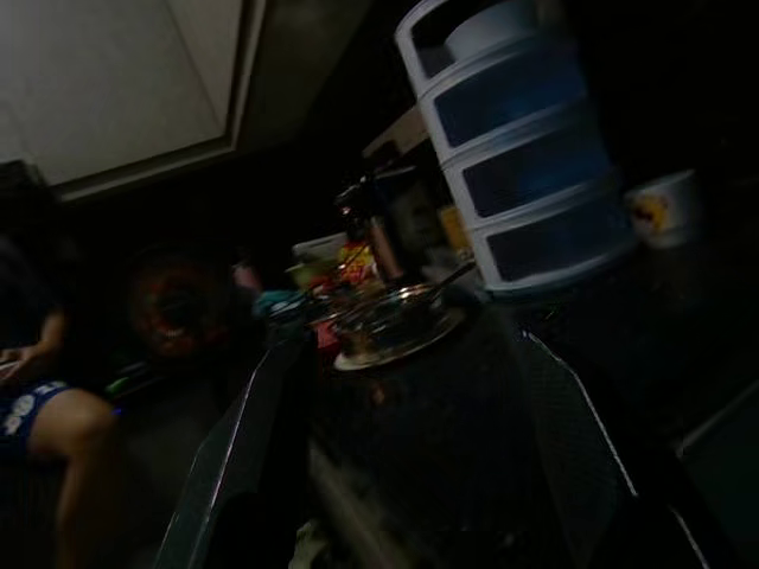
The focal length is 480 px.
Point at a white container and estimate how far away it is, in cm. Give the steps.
Pixel: (549, 145)
Opposite edges: (454, 196), (599, 134)
Size in pixels = sqrt((599 - 454)**2 + (196 - 134)**2) = 158 px
True size ~ 21.3 cm
Distance from the camera = focal length * true size / size in pixels = 480 * 21.3 / 158 = 64.7 cm
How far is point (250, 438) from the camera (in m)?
0.072
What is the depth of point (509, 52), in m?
0.638
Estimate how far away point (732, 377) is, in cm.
30.8
